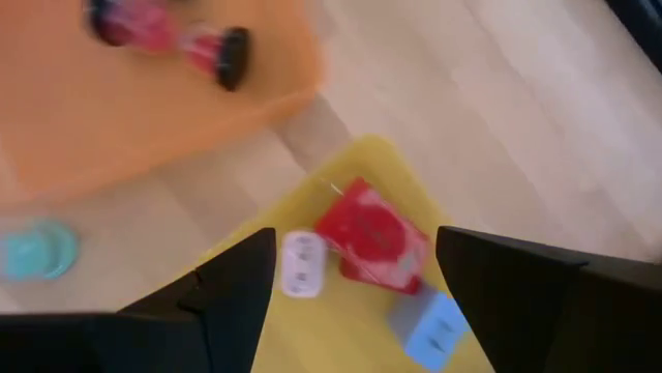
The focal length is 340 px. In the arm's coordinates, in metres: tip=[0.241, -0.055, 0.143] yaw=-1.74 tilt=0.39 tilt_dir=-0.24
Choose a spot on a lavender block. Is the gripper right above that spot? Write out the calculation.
Lavender block: at (434, 326)
Going straight down, the gripper lands at: (340, 220)
Offset right in the image ≈ 0.059 m
Offset up in the image ≈ -0.067 m
Image right, in the arm's axes = (cos(yaw), sin(yaw)) = (cos(-1.74), sin(-1.74)) = (-0.168, -0.986)
Image up, in the arm's axes = (-sin(yaw), cos(yaw)) = (0.986, -0.168)
Move = offset right · image right + offset up · image up = 0.059 · (-0.168, -0.986) + (-0.067) · (0.986, -0.168) = (-0.076, -0.047) m
Goal = tip + move = (0.241, -0.055) + (-0.076, -0.047) = (0.165, -0.102) m
Distance to move = √((-0.076)² + (-0.047)²) = 0.089 m
Lined up (within 0.02 m)? 0.089 ≥ 0.02, so no
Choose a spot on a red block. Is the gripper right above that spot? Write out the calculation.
Red block: at (369, 238)
Going straight down, the gripper lands at: (340, 220)
Offset right in the image ≈ 0.018 m
Offset up in the image ≈ -0.012 m
Image right, in the arm's axes = (cos(yaw), sin(yaw)) = (cos(-1.74), sin(-1.74)) = (-0.168, -0.986)
Image up, in the arm's axes = (-sin(yaw), cos(yaw)) = (0.986, -0.168)
Move = offset right · image right + offset up · image up = 0.018 · (-0.168, -0.986) + (-0.012) · (0.986, -0.168) = (-0.015, -0.016) m
Goal = tip + move = (0.241, -0.055) + (-0.015, -0.016) = (0.226, -0.071) m
Distance to move = √((-0.015)² + (-0.016)²) = 0.022 m
Lined up (within 0.02 m)? 0.022 ≥ 0.02, so no
